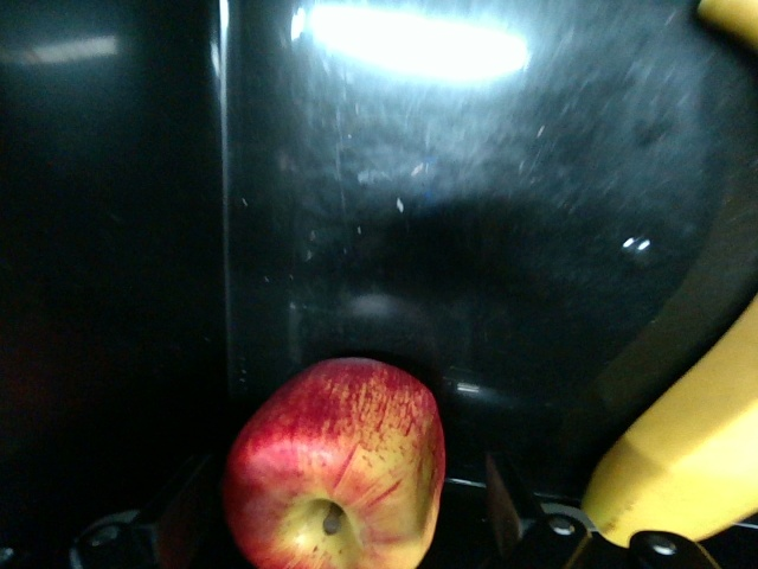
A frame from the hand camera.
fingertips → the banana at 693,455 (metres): 0.114
